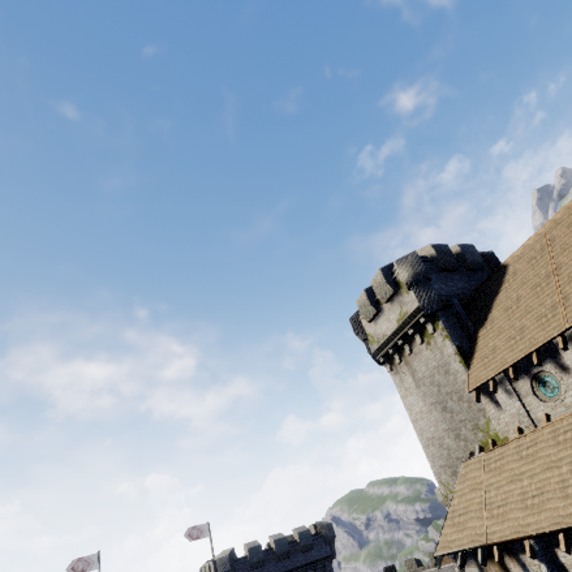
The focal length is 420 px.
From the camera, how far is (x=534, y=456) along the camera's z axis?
50.0 ft

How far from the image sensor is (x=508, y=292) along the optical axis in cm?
2052

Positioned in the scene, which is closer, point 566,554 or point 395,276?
point 566,554

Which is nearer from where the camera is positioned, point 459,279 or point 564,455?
point 564,455

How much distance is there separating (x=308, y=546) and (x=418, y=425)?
2289cm

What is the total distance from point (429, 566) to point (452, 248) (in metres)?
35.8

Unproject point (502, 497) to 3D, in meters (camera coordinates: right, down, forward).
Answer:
(8.62, 8.44, 15.87)

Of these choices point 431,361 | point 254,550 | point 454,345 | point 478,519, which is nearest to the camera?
point 478,519

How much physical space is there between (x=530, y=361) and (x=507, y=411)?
8.58 feet

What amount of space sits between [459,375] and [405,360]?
164 inches

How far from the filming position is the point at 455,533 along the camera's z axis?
17482 mm

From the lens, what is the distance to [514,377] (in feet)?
57.5

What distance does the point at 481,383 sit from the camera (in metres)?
19.2

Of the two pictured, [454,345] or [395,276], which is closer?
[454,345]

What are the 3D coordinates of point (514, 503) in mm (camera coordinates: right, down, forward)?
(8705, 8340, 15188)

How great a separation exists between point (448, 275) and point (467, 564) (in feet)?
47.7

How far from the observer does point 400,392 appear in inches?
1005

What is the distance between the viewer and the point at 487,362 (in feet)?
64.1

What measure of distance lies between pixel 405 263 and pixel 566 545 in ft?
48.4

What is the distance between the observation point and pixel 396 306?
81.4 feet

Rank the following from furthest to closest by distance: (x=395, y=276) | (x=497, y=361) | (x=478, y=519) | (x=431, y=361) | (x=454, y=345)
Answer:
(x=395, y=276) → (x=431, y=361) → (x=454, y=345) → (x=497, y=361) → (x=478, y=519)

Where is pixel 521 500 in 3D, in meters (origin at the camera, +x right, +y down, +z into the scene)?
(8.83, 8.09, 14.90)

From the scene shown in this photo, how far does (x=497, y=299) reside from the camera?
69.8 ft
